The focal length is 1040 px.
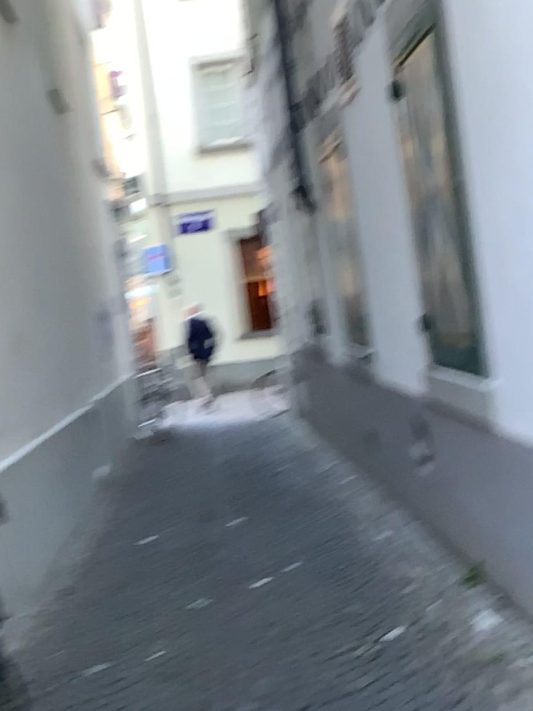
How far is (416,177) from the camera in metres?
4.55

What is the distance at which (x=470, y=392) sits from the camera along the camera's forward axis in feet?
13.8

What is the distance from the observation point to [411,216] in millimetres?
4702

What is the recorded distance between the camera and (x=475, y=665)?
3.51 metres

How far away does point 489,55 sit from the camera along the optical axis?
10.8ft

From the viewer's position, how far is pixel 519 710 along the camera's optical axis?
307 centimetres

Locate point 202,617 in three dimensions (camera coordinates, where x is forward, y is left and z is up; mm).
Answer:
(4569, 281, -1151)

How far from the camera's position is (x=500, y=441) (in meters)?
3.84

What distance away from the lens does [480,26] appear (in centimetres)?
336

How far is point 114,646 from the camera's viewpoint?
14.0 feet
